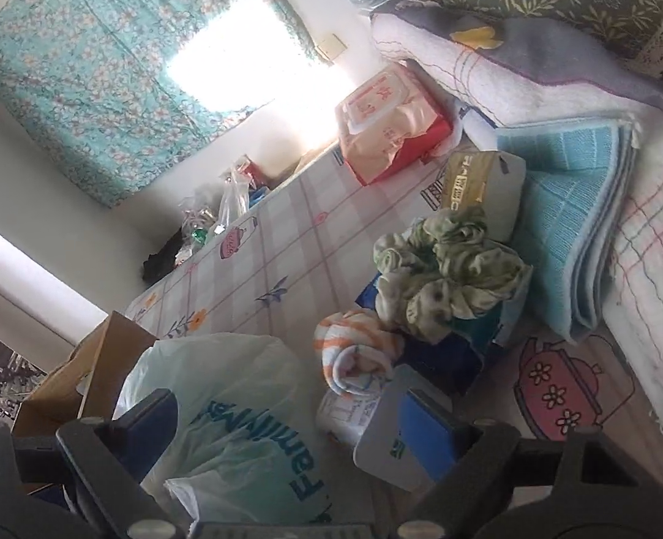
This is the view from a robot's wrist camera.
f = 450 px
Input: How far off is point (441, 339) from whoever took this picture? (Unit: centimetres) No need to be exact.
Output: Somewhere near 24 cm.
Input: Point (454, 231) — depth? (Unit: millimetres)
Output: That's 249 mm.
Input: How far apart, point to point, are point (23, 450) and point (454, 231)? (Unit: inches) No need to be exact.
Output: About 9 in apart.
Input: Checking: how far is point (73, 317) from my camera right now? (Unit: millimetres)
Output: It's 1636 mm away.
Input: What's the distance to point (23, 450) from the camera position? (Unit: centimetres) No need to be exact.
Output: The depth is 7 cm.
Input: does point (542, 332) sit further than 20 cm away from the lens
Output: yes
